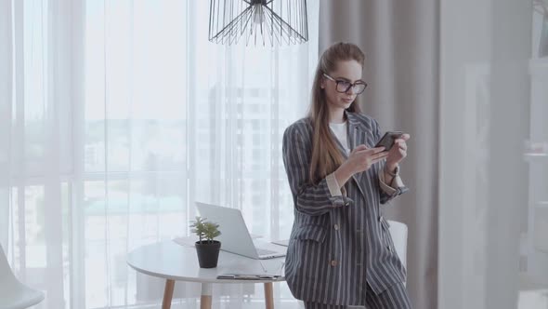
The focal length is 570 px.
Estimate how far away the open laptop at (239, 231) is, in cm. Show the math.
Endpoints: (196, 202), (266, 259)
Real size ≈ 34.0 cm
Apparent size = sqrt((266 - 196)^2 + (259 - 202)^2) = 90 px
Depth = focal length * real size / apparent size = 570 * 34.0 / 90 = 215.3 cm
